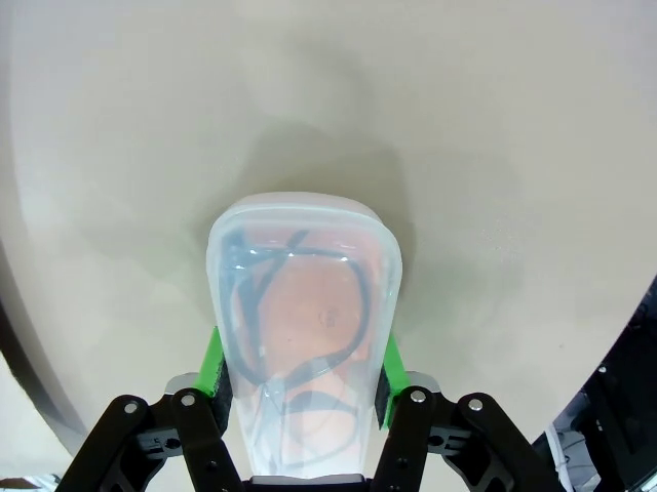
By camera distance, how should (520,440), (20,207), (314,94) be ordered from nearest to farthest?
(520,440) → (314,94) → (20,207)

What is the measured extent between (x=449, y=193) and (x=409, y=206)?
15 mm

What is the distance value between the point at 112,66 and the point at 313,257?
0.10 metres

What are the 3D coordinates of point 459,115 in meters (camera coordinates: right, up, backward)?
(0.042, 0.044, -0.109)

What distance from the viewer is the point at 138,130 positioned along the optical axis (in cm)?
11.6

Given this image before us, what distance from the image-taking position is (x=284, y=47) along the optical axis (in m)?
0.10

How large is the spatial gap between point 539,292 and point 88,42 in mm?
206

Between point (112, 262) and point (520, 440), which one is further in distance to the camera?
point (112, 262)

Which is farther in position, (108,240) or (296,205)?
(108,240)

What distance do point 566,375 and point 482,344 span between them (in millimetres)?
69

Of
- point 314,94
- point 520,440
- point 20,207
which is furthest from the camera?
point 20,207

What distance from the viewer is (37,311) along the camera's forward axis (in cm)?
17.2

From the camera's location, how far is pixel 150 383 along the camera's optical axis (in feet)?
0.64

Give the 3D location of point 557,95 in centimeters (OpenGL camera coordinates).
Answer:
(7.7, 5.3, -10.1)

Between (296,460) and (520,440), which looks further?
(296,460)

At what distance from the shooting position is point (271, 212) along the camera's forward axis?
0.11 metres

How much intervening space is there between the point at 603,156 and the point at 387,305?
0.10 meters

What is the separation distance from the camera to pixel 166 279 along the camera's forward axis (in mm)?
150

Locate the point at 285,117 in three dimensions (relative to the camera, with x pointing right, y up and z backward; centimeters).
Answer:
(-1.4, 4.4, -11.3)

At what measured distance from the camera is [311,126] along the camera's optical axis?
0.375 ft

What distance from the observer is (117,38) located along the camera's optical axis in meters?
0.10

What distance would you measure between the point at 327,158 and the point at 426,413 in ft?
0.28

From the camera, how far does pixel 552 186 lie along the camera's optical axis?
0.12 meters
